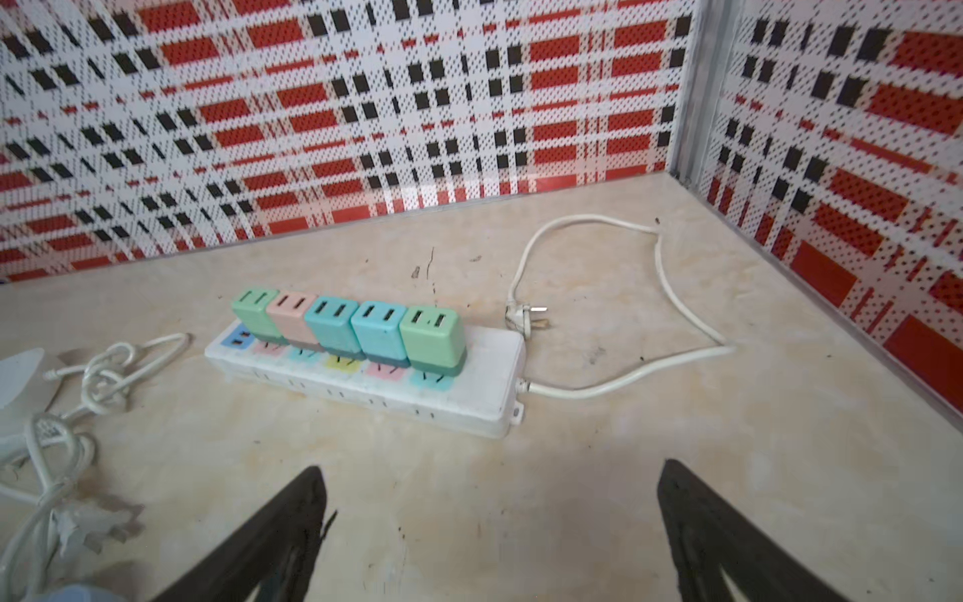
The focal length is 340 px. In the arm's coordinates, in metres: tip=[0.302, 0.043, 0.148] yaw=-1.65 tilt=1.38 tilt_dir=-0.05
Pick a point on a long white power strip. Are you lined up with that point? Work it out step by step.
Long white power strip: pixel (485, 396)
Going straight down, the gripper lands: below the picture
Offset right in the picture: about -0.016 m
Offset up in the picture: about 0.108 m
Picture right, in the arm's axes = (cos(yaw), sin(yaw)) = (cos(-1.65), sin(-1.65)) = (-0.079, -0.997)
Picture up, in the arm's axes = (-sin(yaw), cos(yaw)) = (0.997, -0.079)
Move = offset right * picture right + offset up * picture up = -0.016 * (-0.079, -0.997) + 0.108 * (0.997, -0.079) = (0.109, 0.007) m
Target = tip + move = (0.302, 0.043) + (0.109, 0.007) = (0.411, 0.050) m
Length of the move = sqrt(0.109^2 + 0.007^2) = 0.109 m
Lined up (within 0.02 m)? 0.109 >= 0.02, so no
